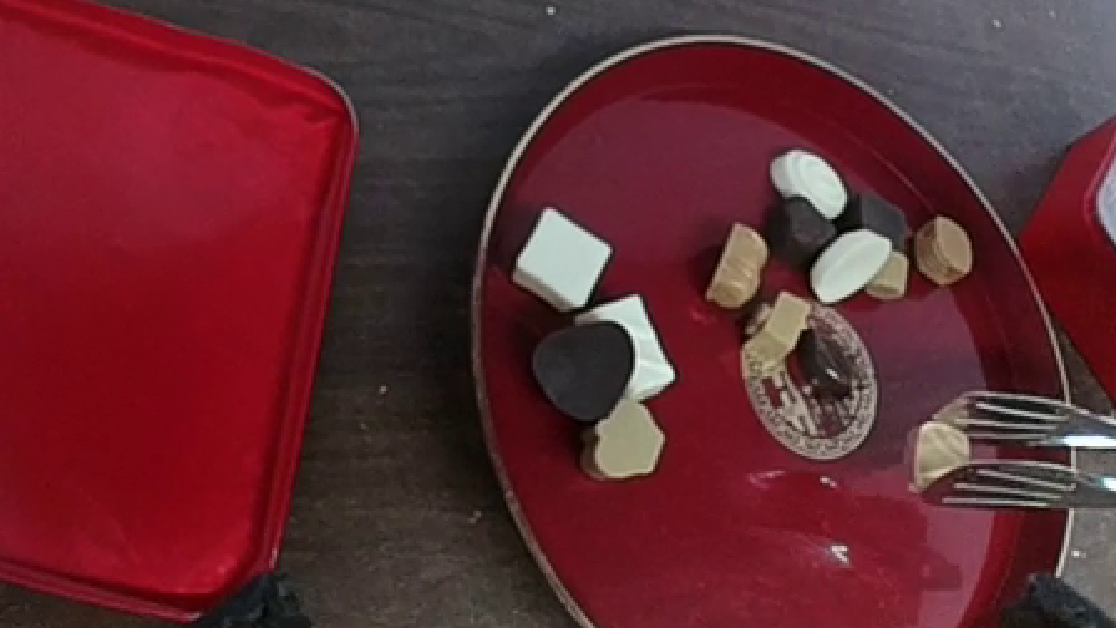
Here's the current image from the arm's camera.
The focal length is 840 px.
Tell me the distance from the viewpoint to the chocolate seen at x=586, y=360. The camera is separated from the chocolate seen at x=586, y=360 by 10 in.
